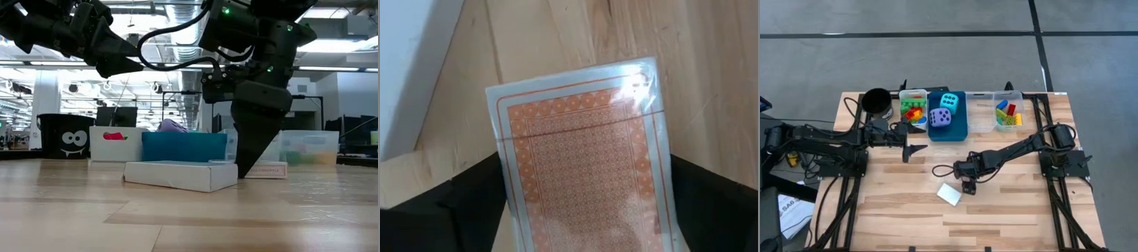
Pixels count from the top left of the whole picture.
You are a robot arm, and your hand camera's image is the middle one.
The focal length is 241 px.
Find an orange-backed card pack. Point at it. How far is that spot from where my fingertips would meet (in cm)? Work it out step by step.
Where the fingertips would meet: pixel (587, 161), depth ≈ 10.9 cm
Orange-backed card pack: pixel (586, 171), depth ≈ 9.4 cm
Ahead = object depth − fingertip depth = 9.4 − 10.9 = -1.5 cm
Right of the fingertips ≈ -0.2 cm
Down from the fingertips ≈ 0.1 cm
Total distance = √(ahead² + right² + down²) = √((-1.5)² + (-0.2)² + 0.1²) = 1.5 cm
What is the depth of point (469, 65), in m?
0.109
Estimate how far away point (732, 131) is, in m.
0.106
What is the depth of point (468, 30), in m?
0.108
